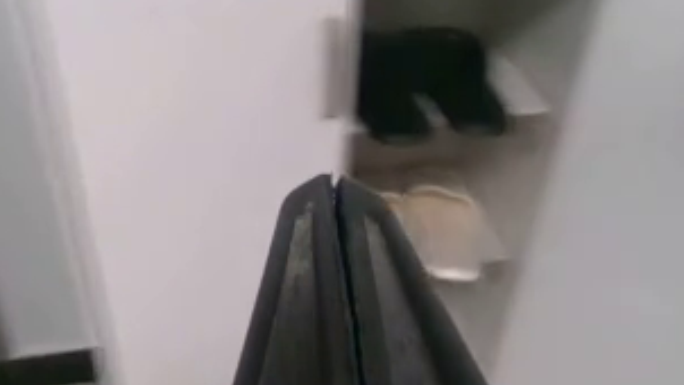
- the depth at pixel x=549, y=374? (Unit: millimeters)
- I'd estimate 969 mm.
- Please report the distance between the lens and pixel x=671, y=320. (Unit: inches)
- Depth: 30.6 in.
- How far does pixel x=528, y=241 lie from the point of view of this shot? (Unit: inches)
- Somewhere near 36.8 in.
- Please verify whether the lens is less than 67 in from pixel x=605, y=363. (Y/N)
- Y
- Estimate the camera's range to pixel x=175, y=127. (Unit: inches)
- The depth is 26.7 in.
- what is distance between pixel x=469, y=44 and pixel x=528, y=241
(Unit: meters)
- They're about 0.245 m apart.
